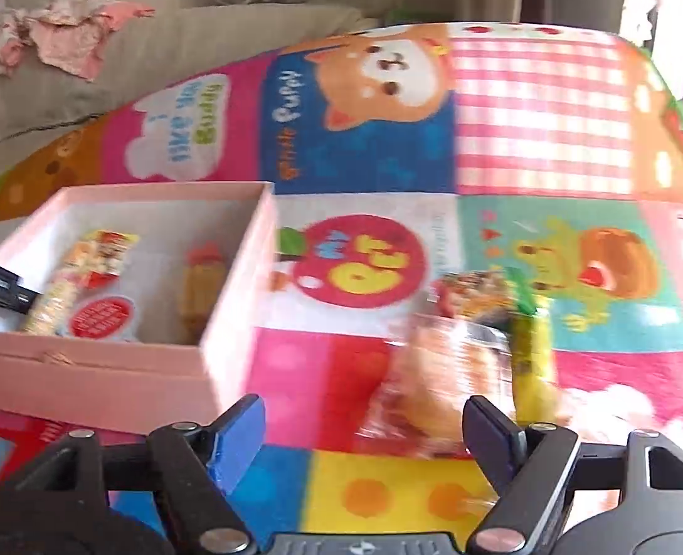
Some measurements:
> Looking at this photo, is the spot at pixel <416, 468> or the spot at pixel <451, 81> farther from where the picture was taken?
the spot at pixel <451, 81>
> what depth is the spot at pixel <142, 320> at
about 32.1 centimetres
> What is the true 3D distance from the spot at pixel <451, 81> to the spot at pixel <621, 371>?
about 31.6 centimetres
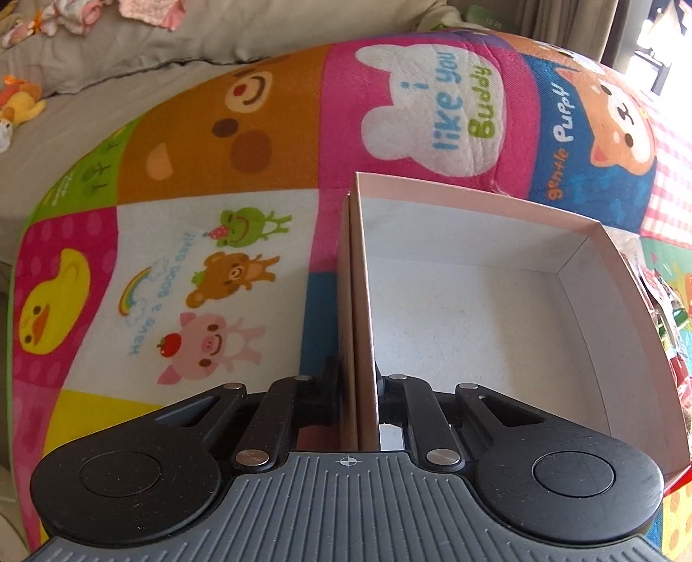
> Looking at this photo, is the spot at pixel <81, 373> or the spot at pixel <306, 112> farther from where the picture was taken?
the spot at pixel <306, 112>
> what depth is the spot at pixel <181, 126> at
about 24.0 centimetres
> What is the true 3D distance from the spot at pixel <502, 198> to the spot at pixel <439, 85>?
about 13.1 centimetres
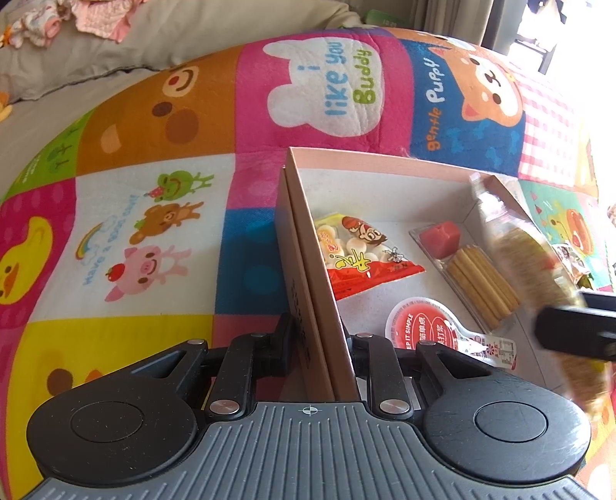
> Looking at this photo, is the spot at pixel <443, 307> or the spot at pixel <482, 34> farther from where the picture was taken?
the spot at pixel <482, 34>
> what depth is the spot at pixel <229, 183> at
about 26.1 centimetres
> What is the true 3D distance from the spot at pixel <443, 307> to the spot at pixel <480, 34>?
about 74.3 centimetres
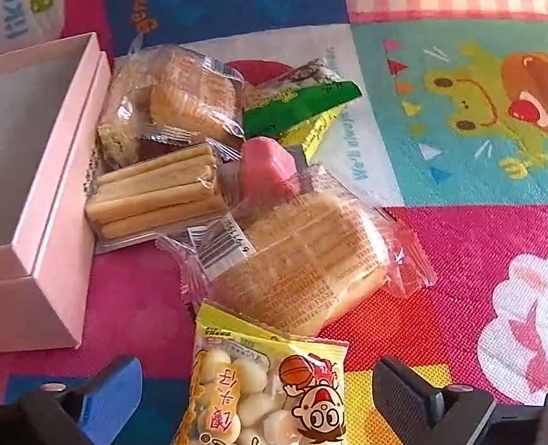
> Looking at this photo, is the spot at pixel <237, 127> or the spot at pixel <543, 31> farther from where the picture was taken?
the spot at pixel <543, 31>
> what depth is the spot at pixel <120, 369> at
about 11.3 centimetres
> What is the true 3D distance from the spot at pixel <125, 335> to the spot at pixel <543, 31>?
about 40.0 centimetres
